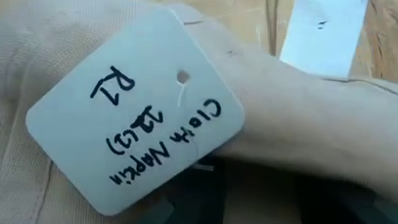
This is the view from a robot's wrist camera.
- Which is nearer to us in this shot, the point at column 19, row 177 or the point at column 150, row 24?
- The point at column 150, row 24
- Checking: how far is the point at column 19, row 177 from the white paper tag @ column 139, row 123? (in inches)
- Roughly 2.1 in
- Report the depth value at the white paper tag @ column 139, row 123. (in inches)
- Roughly 3.6 in
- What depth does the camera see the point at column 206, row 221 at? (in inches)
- Roughly 2.8 in
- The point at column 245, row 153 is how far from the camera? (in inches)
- Roughly 3.7 in
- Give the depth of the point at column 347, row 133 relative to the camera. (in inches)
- Roughly 3.6 in
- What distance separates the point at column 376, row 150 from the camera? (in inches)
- Roughly 3.5 in
